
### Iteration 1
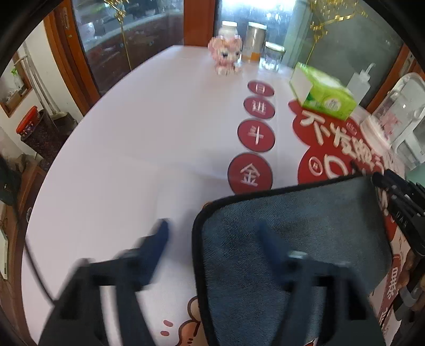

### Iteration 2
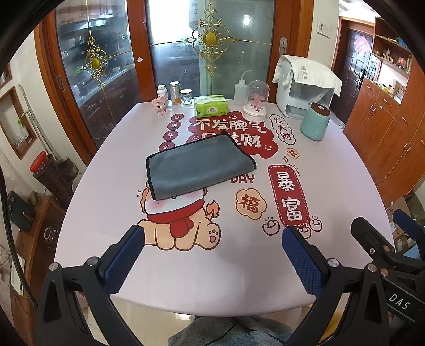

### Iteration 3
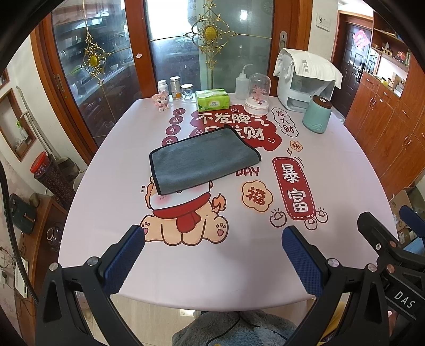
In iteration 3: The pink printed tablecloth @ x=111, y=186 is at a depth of 42.7 cm.
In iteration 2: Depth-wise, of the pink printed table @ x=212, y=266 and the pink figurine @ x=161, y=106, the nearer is the pink printed table.
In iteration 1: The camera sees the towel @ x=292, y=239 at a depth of 14.5 cm.
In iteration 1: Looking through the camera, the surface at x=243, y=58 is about 33.8 cm away.
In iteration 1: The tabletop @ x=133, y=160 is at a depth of 18.7 cm.
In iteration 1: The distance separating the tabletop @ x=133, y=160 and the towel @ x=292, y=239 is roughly 20.4 cm.
